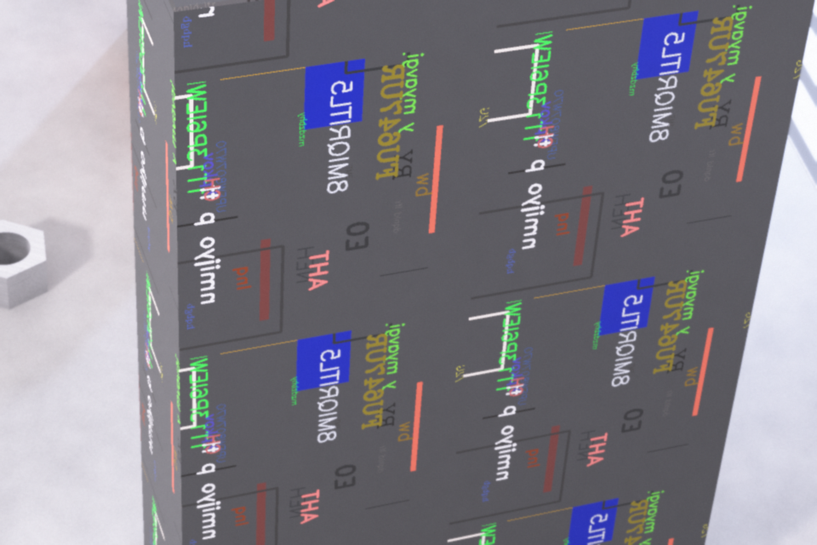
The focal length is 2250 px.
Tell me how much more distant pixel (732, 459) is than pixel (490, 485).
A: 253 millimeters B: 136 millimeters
B
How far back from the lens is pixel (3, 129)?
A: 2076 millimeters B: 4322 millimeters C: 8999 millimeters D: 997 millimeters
D
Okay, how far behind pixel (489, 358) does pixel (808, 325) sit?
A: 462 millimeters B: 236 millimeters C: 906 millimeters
B
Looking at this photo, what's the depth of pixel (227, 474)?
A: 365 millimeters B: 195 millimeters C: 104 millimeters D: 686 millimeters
D
